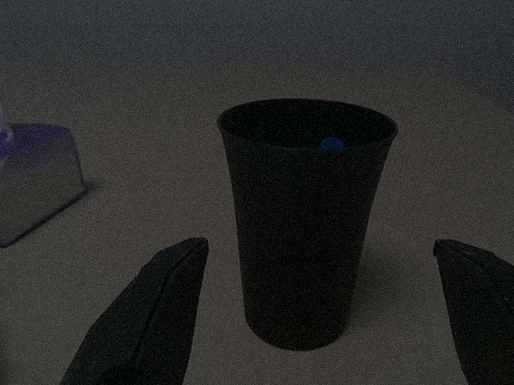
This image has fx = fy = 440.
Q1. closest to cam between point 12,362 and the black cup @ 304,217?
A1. black cup @ 304,217

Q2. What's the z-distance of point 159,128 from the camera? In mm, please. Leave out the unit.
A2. 577

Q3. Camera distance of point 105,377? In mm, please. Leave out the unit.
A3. 74

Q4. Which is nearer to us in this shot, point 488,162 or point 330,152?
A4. point 330,152

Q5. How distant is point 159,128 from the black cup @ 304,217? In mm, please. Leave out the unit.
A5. 426

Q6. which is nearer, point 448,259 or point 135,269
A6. point 448,259

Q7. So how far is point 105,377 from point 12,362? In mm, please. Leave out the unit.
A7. 184

